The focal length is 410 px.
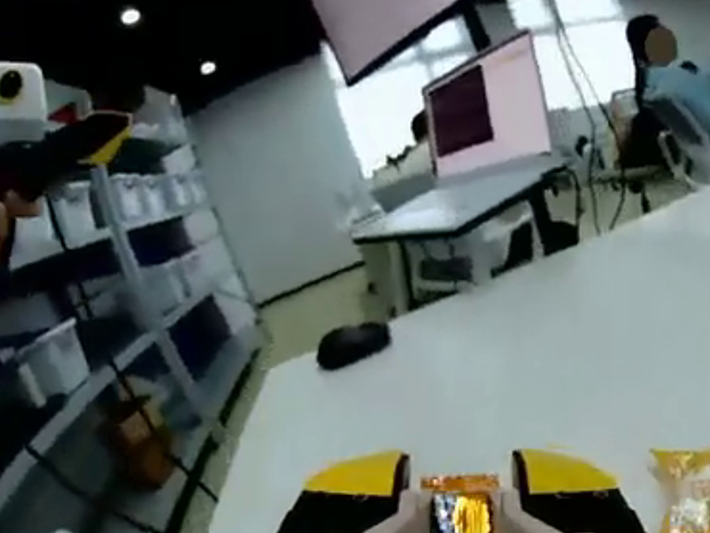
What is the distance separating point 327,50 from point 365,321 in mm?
3138

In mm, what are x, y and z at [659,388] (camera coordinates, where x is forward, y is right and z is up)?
(208, 199, -86)

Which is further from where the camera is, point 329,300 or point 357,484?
point 329,300

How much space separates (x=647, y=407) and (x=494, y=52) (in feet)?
2.153

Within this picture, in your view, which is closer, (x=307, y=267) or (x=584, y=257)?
(x=584, y=257)

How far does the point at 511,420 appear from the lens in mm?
261

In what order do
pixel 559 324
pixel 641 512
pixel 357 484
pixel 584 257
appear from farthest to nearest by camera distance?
pixel 584 257 → pixel 559 324 → pixel 641 512 → pixel 357 484

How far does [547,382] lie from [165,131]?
3151 mm

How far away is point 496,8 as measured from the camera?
398.5 centimetres

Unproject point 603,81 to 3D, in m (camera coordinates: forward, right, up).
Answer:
(3.918, 2.909, 2.339)

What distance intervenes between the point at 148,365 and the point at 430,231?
7.117ft

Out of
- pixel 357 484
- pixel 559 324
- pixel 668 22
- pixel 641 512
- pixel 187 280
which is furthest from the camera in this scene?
pixel 668 22

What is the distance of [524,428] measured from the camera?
0.248 m

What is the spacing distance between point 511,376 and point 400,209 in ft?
1.785

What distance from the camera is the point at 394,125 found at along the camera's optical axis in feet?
14.104

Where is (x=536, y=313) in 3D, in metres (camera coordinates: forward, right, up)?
(0.393, 0.188, -0.050)

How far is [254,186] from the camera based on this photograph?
14.912 feet

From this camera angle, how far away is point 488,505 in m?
0.100

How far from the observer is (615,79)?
12.716 feet

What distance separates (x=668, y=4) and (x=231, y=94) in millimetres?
5760

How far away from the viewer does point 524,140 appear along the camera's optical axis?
0.619 meters

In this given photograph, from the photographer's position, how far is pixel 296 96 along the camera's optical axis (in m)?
4.329

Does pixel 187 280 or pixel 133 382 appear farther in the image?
pixel 187 280
